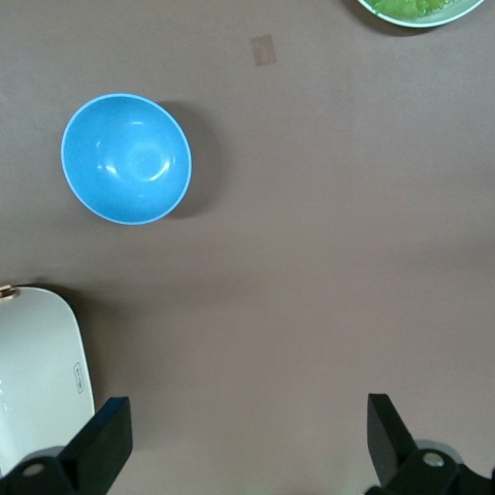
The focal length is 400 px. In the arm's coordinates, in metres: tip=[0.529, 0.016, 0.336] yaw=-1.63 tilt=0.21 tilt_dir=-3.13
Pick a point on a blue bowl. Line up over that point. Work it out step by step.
Blue bowl: at (125, 154)
Spot straight below the gripper: (262, 220)
Error right in the picture ≈ -0.154 m
Error up in the picture ≈ 0.084 m
Picture right, in the arm's axes = (cos(yaw), sin(yaw)) = (cos(-1.63), sin(-1.63)) = (-0.059, -0.998)
Picture up, in the arm's axes = (-sin(yaw), cos(yaw)) = (0.998, -0.059)
Move = error right · picture right + error up · picture up = -0.154 · (-0.059, -0.998) + 0.084 · (0.998, -0.059) = (0.093, 0.149) m
Goal = tip + move = (0.529, 0.016) + (0.093, 0.149) = (0.622, 0.165) m
Distance to move = √(0.093² + 0.149²) = 0.176 m
Already lined up (within 0.02 m)? 0.176 ≥ 0.02, so no
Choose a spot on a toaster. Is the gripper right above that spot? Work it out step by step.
Toaster: at (18, 391)
Spot straight below the gripper: (262, 220)
Error right in the picture ≈ -0.248 m
Error up in the picture ≈ -0.137 m
Picture right, in the arm's axes = (cos(yaw), sin(yaw)) = (cos(-1.63), sin(-1.63)) = (-0.059, -0.998)
Picture up, in the arm's axes = (-sin(yaw), cos(yaw)) = (0.998, -0.059)
Move = error right · picture right + error up · picture up = -0.248 · (-0.059, -0.998) + (-0.137) · (0.998, -0.059) = (-0.122, 0.256) m
Goal = tip + move = (0.529, 0.016) + (-0.122, 0.256) = (0.407, 0.272) m
Distance to move = √((-0.122)² + 0.256²) = 0.284 m
Lined up (within 0.02 m)? 0.284 ≥ 0.02, so no
